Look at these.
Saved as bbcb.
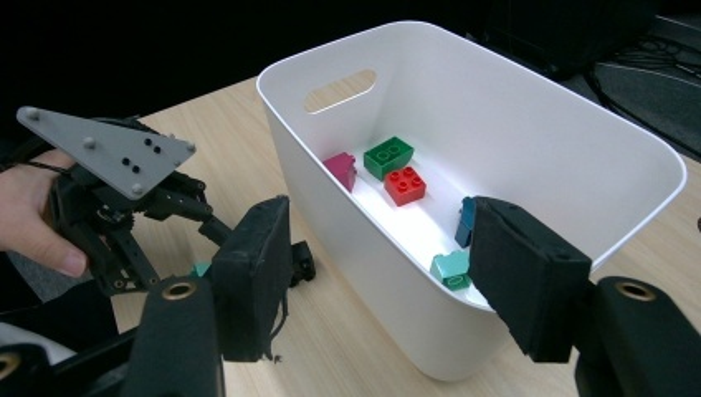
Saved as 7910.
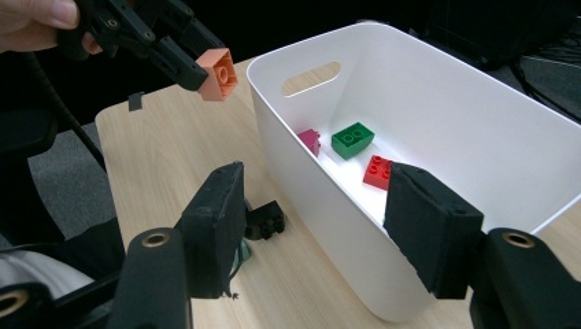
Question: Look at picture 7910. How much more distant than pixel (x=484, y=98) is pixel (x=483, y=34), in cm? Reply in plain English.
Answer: About 124.8 centimetres.

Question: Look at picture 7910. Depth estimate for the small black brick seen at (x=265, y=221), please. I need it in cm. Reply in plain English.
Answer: I'd estimate 30.9 centimetres.

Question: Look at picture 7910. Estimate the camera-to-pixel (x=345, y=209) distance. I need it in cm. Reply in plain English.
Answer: The depth is 19.9 centimetres.

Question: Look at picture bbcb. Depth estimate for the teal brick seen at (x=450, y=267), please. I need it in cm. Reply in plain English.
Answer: 29.1 centimetres from the camera.

